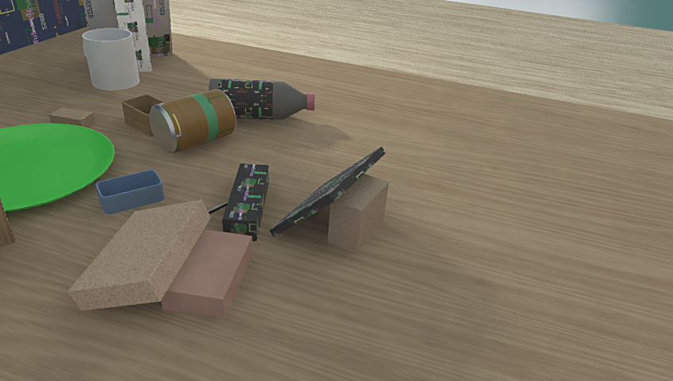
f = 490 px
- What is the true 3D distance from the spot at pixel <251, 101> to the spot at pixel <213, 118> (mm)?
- approximately 101 millimetres
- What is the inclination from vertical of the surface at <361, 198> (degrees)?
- approximately 90°
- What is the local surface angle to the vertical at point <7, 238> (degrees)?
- approximately 11°
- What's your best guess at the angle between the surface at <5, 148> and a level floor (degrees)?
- approximately 0°
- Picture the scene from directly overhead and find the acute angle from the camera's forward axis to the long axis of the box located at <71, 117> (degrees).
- approximately 80°
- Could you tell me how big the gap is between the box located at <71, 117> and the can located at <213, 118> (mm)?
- approximately 120 millimetres
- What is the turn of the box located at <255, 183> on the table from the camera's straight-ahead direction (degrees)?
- approximately 3°
